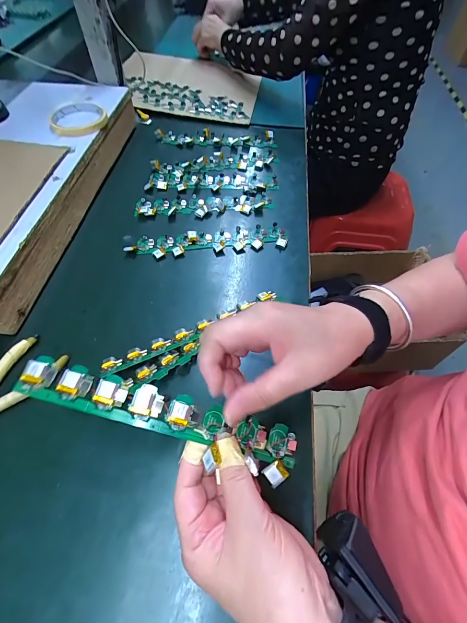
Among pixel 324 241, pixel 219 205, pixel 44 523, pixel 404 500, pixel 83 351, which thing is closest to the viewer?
pixel 44 523

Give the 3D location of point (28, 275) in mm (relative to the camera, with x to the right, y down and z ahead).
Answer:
(-243, -42, 366)

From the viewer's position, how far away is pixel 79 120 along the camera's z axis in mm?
520

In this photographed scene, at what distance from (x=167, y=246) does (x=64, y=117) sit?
0.31m

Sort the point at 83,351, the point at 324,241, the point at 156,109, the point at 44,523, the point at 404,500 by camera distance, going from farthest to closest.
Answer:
the point at 324,241 > the point at 156,109 > the point at 83,351 > the point at 404,500 > the point at 44,523

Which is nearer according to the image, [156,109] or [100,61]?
[100,61]

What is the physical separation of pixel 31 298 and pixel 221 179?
0.35 m

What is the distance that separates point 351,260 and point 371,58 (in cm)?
39.4

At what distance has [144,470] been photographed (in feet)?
0.96

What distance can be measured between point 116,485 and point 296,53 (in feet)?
2.61

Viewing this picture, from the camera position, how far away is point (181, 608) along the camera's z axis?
0.799 feet

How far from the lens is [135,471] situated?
29.2 centimetres

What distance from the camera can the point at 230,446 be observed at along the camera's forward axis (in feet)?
0.75

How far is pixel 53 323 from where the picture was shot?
0.37 m

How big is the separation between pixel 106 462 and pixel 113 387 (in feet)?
0.37

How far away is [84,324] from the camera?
0.38m

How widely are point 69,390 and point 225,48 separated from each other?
35.32 inches

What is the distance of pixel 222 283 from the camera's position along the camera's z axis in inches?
16.60

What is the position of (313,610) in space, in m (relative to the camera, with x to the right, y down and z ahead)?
(0.046, 0.170, 0.176)

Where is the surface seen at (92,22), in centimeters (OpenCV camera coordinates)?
(-24.0, -49.0, 52.4)

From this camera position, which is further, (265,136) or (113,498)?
(265,136)

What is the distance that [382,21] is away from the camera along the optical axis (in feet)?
1.93

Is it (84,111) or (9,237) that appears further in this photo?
(84,111)
